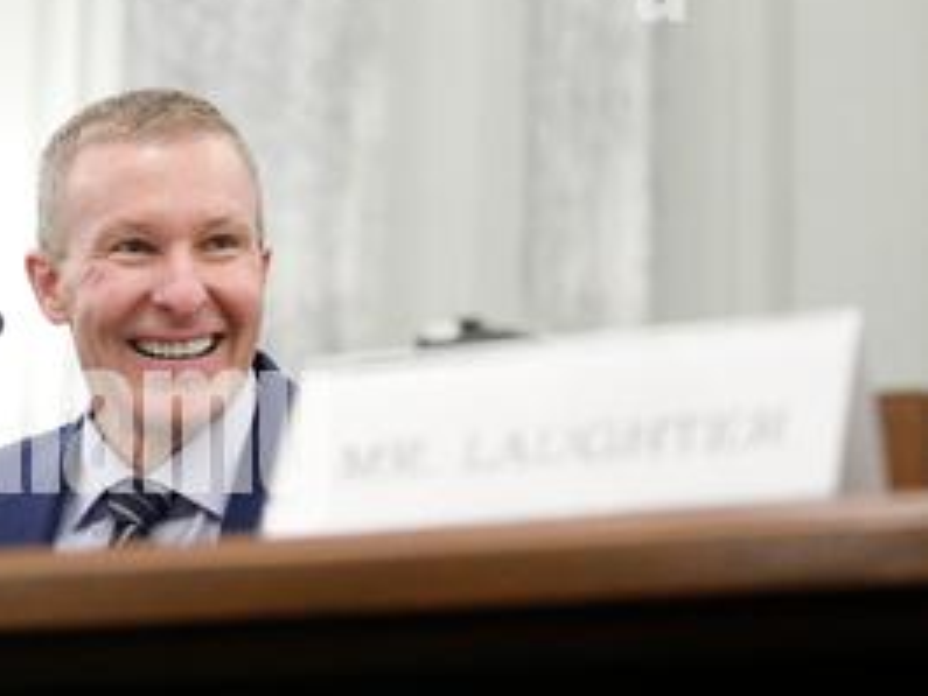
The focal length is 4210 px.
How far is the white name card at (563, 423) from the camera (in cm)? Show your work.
Edge pixels: (280, 455), (858, 400)
Real span ≈ 24.8 cm
Apparent span = √((858 − 280)² + (455 − 400)²) = 581 px
Depth = focal length × real span / apparent span = 4210 × 24.8 / 581 = 179.7 cm
